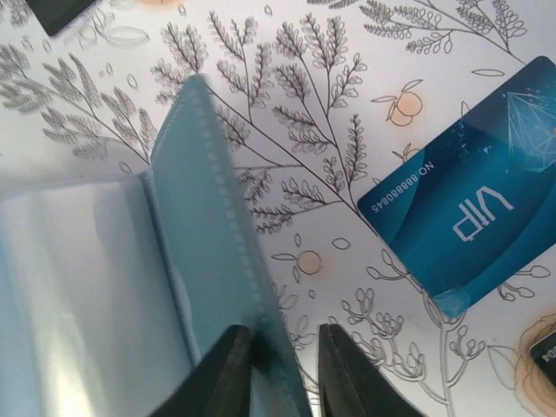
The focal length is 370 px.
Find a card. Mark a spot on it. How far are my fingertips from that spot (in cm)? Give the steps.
Where the fingertips would meet: at (289, 344), depth ≈ 9.5 cm
Card: at (530, 164), depth ≈ 13.0 cm
Forward = object depth − fingertip depth = 13.0 − 9.5 = 3.5 cm
Right of the fingertips ≈ 8.5 cm
Down from the fingertips ≈ -5.1 cm
Distance = √(forward² + right² + down²) = √(3.5² + 8.5² + (-5.1)²) = 10.5 cm
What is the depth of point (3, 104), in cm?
16.9
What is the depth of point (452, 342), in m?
0.13
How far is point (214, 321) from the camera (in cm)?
11.3
